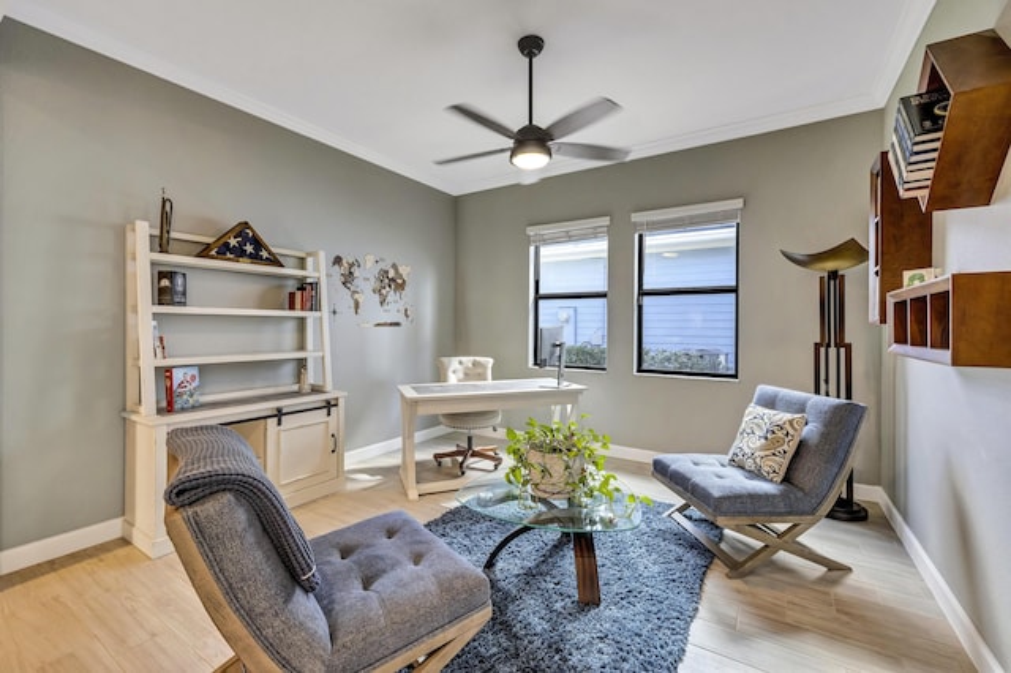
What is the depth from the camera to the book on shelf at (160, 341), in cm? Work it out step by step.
Edge pixels: (155, 319), (161, 359)
Physical size across the view: about 23.8 cm
Apparent size = sqrt((161 - 155)^2 + (359 - 319)^2) = 40 px
Focal length: about 450 px
Distance from the camera = focal length * physical size / apparent size = 450 * 23.8 / 40 = 267.8 cm
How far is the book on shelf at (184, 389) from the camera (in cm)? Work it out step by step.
Edge pixels: (181, 366), (181, 410)
Physical size across the view: about 26.5 cm
Apparent size = 410 - 366 = 44 px
Distance from the camera = focal length * physical size / apparent size = 450 * 26.5 / 44 = 271.0 cm
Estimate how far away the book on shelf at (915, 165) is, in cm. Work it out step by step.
Edge pixels: (889, 155), (937, 155)
Physical size across the view: about 15.9 cm
Apparent size = 937 - 889 = 48 px
Distance from the camera = focal length * physical size / apparent size = 450 * 15.9 / 48 = 149.1 cm
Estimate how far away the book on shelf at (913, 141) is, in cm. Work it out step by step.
Edge pixels: (891, 141), (940, 141)
Physical size across the view: about 16.0 cm
Apparent size = 940 - 891 = 49 px
Distance from the camera = focal length * physical size / apparent size = 450 * 16.0 / 49 = 146.9 cm
